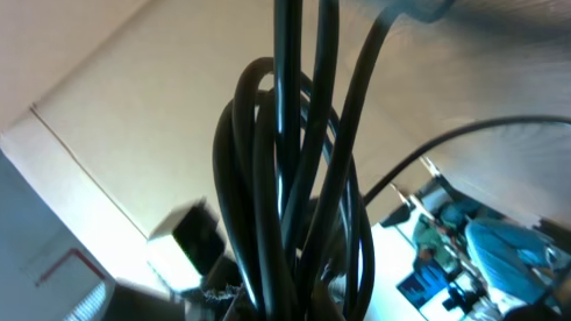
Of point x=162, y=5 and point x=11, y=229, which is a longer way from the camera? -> point x=11, y=229
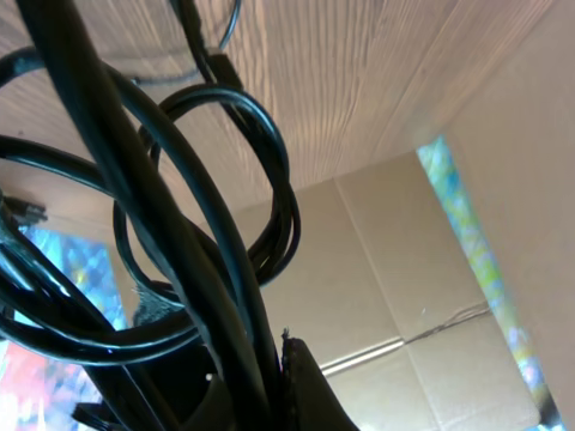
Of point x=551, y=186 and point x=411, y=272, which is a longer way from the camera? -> point x=411, y=272
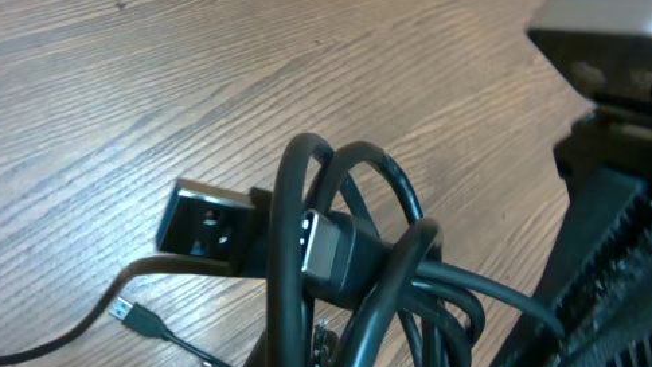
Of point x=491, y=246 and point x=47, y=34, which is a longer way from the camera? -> point x=491, y=246
